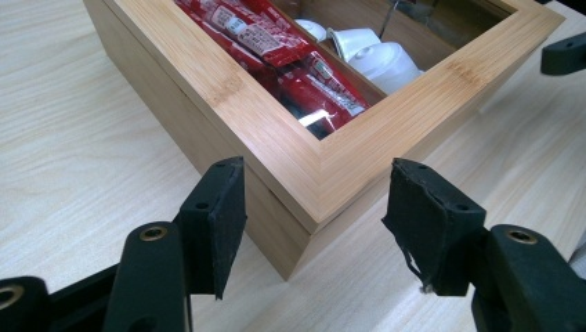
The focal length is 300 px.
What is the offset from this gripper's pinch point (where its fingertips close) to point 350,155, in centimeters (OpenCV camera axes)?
(1.2, -1.1, -0.1)

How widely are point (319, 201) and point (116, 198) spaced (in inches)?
5.51

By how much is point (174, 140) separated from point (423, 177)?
0.552 feet

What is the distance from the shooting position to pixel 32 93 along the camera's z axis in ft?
0.70

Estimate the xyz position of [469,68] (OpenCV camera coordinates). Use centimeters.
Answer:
(8.9, -4.9, 15.1)

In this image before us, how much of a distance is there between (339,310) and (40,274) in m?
0.16

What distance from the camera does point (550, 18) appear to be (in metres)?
0.19

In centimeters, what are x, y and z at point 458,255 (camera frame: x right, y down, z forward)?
(4.0, 2.2, 7.3)

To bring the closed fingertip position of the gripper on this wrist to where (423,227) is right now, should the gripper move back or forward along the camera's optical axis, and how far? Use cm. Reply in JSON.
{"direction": "back", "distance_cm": 3.3}

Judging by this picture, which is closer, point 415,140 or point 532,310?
point 532,310

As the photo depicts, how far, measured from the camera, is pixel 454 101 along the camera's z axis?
13.6 centimetres

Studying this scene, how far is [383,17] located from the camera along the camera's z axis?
207mm

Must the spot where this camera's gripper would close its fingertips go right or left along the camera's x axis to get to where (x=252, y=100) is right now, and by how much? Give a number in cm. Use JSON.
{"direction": "left", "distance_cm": 2.6}

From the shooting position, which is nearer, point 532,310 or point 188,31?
point 532,310

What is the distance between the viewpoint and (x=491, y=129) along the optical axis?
25.4cm

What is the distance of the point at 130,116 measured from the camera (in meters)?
0.21

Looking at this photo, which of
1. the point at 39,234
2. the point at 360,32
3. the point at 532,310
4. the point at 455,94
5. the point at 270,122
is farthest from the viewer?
the point at 360,32

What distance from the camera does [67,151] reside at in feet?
0.63

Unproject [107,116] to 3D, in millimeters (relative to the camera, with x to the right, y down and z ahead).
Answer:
(-132, -35, 211)

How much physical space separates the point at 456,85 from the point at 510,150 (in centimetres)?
14.5

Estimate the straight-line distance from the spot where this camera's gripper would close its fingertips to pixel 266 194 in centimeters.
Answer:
2.2

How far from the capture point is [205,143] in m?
0.15

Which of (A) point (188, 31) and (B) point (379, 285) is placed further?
(B) point (379, 285)

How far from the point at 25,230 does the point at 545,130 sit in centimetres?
38.7

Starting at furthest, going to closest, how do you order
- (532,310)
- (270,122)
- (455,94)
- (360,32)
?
(360,32) → (455,94) → (270,122) → (532,310)

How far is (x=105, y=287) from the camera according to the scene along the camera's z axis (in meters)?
0.07

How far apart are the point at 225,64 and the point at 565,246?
24.7 cm
